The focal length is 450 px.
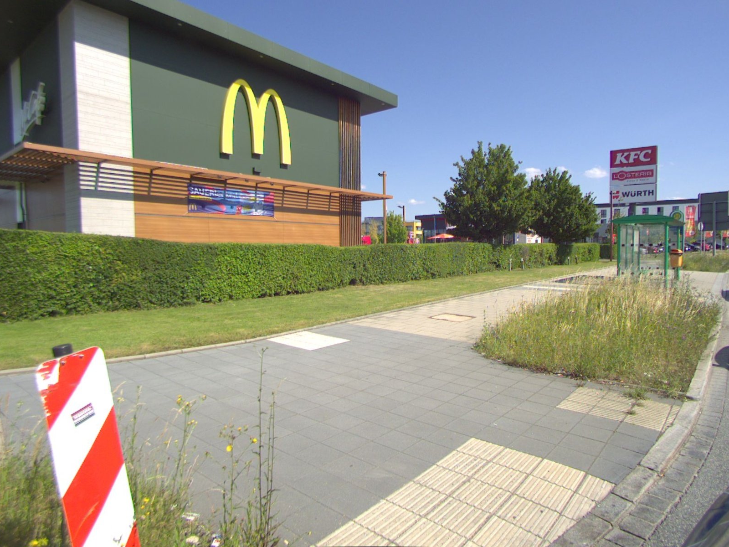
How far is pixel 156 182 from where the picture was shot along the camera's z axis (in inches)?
630

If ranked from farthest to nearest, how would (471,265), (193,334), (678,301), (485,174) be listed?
(485,174) → (471,265) → (678,301) → (193,334)

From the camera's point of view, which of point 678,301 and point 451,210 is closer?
point 678,301

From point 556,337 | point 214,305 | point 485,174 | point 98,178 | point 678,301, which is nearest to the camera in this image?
point 556,337

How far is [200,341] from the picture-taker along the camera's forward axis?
274 inches

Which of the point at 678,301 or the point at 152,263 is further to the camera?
the point at 152,263

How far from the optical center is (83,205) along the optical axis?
14.4 m

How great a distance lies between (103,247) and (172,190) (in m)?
7.48

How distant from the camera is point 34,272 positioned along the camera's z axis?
29.0 ft

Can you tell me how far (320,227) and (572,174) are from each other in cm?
1970

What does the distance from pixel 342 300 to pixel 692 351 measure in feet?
24.9

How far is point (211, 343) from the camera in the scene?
6901 mm

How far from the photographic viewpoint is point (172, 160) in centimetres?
1646

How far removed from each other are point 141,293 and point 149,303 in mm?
259

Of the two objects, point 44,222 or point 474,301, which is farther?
point 44,222

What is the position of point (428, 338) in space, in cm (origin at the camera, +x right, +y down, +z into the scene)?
(107, 103, 746)

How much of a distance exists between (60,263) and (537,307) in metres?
9.34

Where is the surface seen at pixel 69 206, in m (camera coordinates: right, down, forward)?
(-9.60, -2.10, 14.96)

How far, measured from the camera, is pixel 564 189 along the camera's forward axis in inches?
1173

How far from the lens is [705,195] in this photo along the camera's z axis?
42346mm

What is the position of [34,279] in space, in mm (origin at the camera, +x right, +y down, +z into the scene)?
(-6344, 115, 8854)

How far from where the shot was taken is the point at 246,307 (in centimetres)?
1060

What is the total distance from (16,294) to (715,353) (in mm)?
11869
